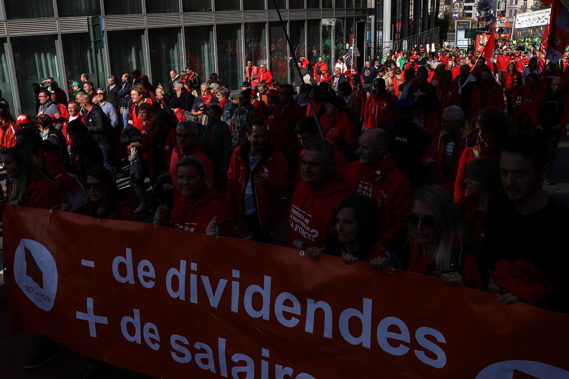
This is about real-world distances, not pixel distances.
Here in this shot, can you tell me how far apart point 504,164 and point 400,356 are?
4.05 ft

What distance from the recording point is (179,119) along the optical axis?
10.0 meters

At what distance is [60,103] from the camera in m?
12.0

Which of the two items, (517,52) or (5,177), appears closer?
(5,177)

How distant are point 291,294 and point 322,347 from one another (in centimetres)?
34

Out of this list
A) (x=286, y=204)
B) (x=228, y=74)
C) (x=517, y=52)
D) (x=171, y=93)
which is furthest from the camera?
(x=517, y=52)

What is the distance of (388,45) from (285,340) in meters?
46.4

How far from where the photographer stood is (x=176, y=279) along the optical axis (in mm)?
3639

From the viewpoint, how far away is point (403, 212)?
4.29m

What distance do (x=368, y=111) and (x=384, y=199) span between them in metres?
6.36

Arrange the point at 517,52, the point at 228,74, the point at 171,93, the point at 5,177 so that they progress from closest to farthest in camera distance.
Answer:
the point at 5,177 → the point at 171,93 → the point at 228,74 → the point at 517,52

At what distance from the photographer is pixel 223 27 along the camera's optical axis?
73.2ft

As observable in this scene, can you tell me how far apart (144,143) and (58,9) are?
33.6 ft

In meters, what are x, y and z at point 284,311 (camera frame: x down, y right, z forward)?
(0.71, 0.00, 3.26)

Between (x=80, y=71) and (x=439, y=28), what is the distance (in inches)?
2452

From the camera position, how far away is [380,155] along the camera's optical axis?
4.45 metres

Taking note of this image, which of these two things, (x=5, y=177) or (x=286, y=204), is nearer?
(x=286, y=204)

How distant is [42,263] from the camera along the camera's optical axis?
14.0 ft

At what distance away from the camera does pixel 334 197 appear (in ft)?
13.7

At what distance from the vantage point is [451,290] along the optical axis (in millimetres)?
2728

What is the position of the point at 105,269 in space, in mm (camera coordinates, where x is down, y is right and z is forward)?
(557, -1246, 3926)

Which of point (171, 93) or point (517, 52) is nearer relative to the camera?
point (171, 93)

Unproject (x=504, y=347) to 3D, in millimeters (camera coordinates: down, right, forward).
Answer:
(733, 1020, 2580)
